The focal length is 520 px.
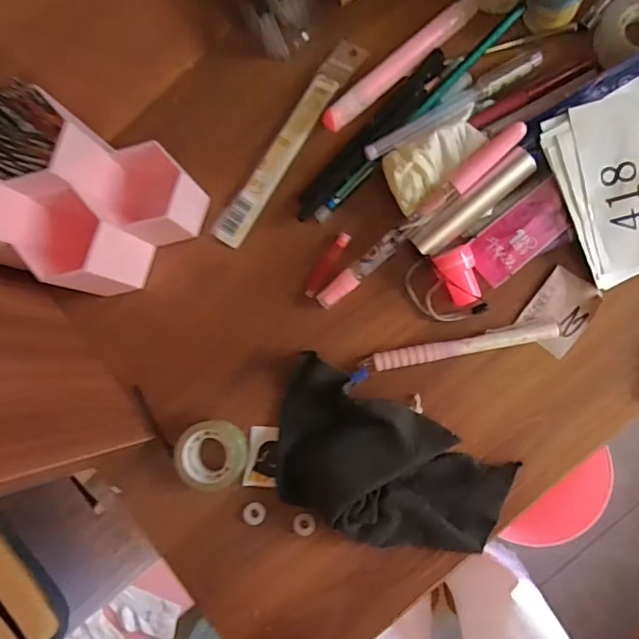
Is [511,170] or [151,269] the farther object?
[151,269]

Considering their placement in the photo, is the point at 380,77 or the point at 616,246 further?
the point at 380,77

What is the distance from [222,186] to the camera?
0.402 m

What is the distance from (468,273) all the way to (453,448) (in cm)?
11.7

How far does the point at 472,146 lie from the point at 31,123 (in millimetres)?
276

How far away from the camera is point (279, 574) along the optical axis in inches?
14.09

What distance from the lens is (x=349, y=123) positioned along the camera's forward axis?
0.372 m

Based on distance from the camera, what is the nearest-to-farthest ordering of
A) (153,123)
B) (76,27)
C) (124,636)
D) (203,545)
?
(76,27) < (203,545) < (153,123) < (124,636)

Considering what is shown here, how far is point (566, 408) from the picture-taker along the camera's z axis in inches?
13.68

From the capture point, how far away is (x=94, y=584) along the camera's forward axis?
2.318ft

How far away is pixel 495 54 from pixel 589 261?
0.163 m

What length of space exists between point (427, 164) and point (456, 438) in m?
0.182

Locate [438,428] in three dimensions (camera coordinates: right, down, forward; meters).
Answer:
(0.079, 0.072, 0.345)

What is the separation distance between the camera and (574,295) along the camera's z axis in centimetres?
35.1

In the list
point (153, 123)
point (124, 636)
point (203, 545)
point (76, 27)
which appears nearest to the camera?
point (76, 27)

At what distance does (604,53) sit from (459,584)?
0.791 meters

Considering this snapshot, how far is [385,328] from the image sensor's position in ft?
1.223

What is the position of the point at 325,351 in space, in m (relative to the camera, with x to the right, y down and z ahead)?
(0.004, 0.023, 0.376)

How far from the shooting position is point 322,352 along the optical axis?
14.79 inches

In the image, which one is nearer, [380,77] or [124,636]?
[380,77]

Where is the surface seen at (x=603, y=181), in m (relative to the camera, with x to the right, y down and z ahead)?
(0.183, -0.089, 0.336)

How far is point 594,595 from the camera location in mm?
1060
